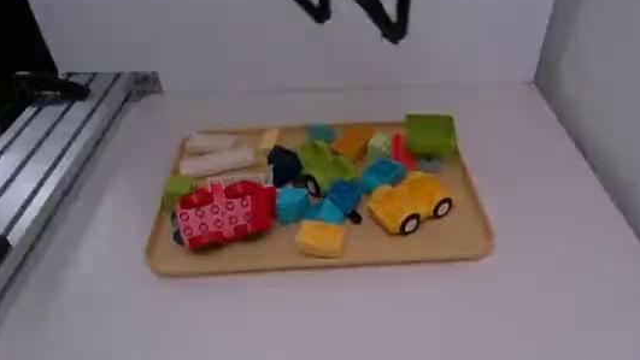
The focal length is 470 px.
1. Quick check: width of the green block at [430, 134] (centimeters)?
6.1 centimeters.
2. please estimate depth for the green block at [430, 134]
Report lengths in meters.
0.612 meters.
